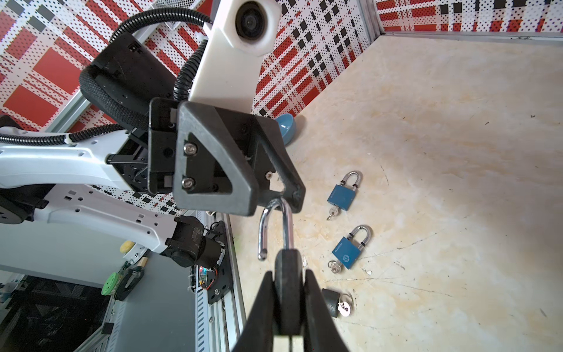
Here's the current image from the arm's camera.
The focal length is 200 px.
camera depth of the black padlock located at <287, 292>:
3.0 in
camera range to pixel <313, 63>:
26.6 in
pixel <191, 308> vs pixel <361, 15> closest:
pixel <191, 308>
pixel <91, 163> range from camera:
9.0 in
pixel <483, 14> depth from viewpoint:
16.9 in
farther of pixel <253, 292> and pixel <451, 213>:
pixel <253, 292>
